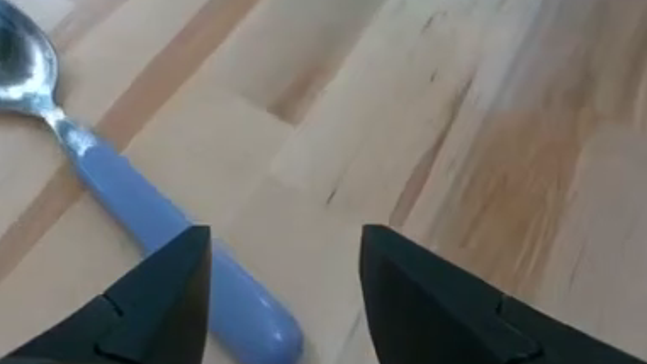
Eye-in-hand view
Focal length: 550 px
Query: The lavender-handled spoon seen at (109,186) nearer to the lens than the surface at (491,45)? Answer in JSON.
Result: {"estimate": true}
